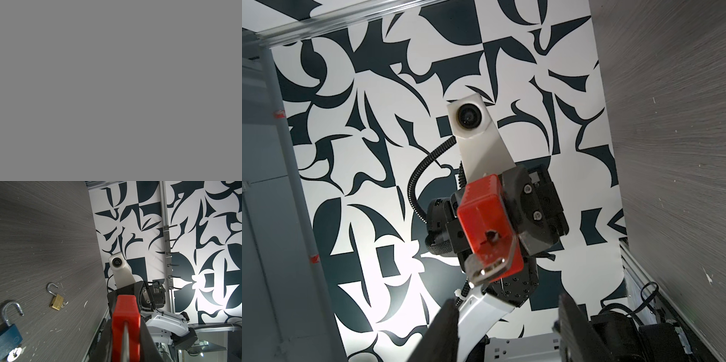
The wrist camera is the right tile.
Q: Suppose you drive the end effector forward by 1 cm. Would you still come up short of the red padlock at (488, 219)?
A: yes
